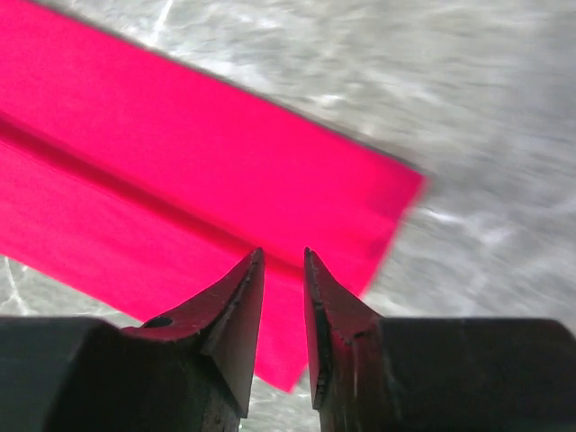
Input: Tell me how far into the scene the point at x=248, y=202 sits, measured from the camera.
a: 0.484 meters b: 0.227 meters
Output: b: 0.227 meters
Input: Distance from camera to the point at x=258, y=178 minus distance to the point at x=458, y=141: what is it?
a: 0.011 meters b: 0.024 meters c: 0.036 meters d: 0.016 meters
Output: c: 0.036 meters
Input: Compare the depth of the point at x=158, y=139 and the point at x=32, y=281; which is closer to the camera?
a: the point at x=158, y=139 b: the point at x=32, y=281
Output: a: the point at x=158, y=139
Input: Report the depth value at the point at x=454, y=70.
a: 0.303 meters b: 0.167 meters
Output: b: 0.167 meters
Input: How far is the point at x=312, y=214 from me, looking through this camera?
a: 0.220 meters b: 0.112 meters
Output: a: 0.220 meters
